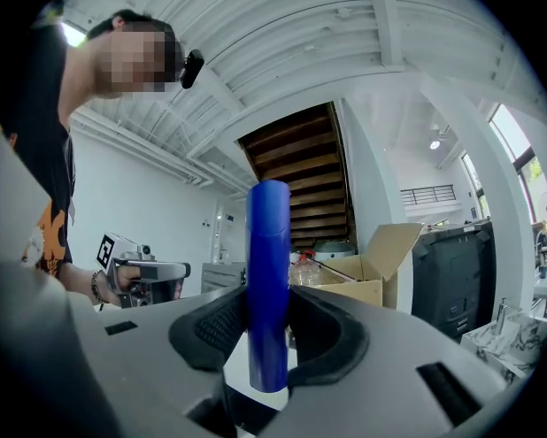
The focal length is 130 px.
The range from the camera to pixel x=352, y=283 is 1.5 ft.
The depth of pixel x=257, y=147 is 5.8 ft.
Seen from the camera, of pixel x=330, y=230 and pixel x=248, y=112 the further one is pixel x=330, y=230.
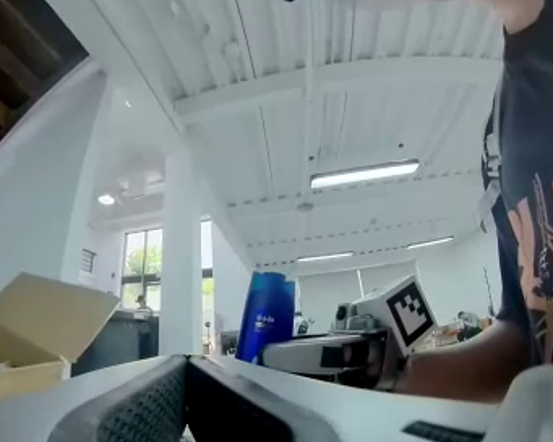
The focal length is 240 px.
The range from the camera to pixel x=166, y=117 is 5.2 ft.
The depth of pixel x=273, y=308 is 0.8 ft.
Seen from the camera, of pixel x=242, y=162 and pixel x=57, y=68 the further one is pixel x=242, y=162.
